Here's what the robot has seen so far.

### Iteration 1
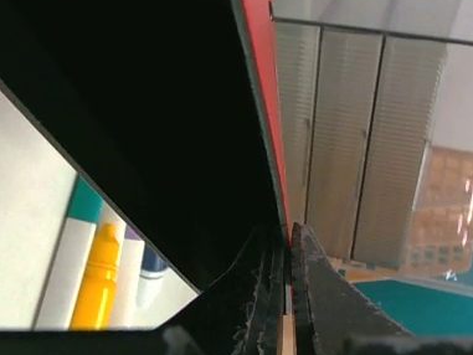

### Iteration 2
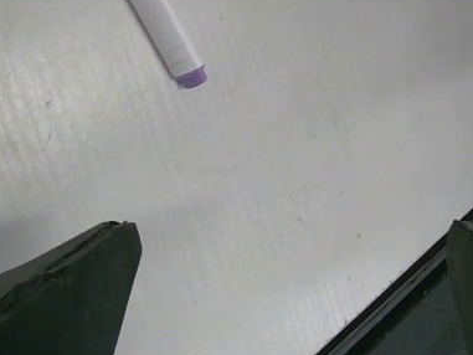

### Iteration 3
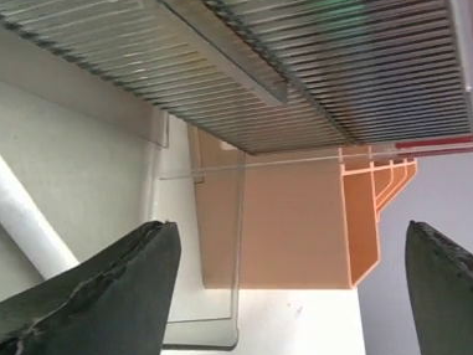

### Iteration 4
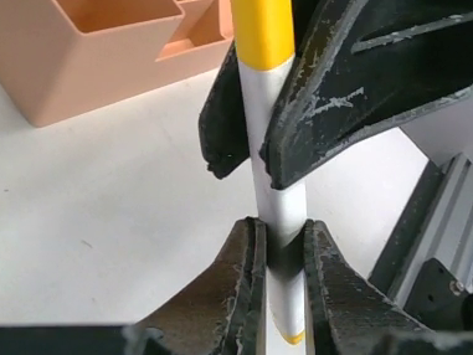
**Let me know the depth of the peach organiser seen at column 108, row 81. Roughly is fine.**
Roughly 36 centimetres

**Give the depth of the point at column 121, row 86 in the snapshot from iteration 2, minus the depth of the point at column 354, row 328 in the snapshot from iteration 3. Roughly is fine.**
-43 centimetres

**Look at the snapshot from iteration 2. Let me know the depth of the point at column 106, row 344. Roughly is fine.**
Roughly 13 centimetres

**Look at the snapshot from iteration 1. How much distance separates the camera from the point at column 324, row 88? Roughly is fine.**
Roughly 46 centimetres

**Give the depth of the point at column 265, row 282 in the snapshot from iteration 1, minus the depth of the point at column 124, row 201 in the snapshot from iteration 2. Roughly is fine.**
-10 centimetres

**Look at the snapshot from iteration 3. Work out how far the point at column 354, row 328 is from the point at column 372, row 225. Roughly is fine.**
Roughly 32 centimetres

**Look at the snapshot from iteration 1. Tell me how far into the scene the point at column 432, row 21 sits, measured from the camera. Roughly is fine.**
Roughly 45 centimetres

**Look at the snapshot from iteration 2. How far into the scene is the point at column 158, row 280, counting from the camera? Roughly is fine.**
Roughly 21 centimetres

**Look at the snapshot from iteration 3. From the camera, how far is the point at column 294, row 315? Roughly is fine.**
Roughly 46 centimetres

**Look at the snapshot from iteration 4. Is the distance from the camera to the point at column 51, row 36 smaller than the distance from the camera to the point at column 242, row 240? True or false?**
False

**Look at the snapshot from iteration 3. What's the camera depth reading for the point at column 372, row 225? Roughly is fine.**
Roughly 36 centimetres

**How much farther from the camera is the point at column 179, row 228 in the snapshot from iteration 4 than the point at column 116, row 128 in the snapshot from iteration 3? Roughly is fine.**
12 centimetres

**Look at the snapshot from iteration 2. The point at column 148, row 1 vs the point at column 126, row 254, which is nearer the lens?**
The point at column 126, row 254

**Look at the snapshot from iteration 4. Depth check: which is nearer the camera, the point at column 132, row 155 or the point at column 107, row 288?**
The point at column 107, row 288

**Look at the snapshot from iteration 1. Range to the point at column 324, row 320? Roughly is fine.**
Roughly 8 centimetres

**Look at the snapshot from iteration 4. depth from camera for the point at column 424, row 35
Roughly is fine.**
Roughly 15 centimetres

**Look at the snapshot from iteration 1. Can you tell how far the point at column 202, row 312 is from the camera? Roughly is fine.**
Roughly 8 centimetres

